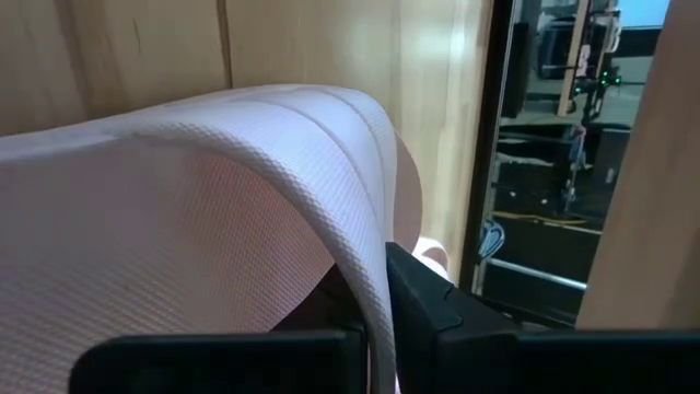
Which is closer to the camera if you compare the point at column 57, row 30 and the point at column 572, row 112?
The point at column 57, row 30.
Which is closer to the camera if you compare the point at column 394, row 270 and the point at column 581, row 238?
The point at column 394, row 270.
Along the viewing direction, how far away is the point at column 198, row 297?
119 mm.
If I'm looking through this camera, how far away is the point at column 212, row 251?
120 mm.
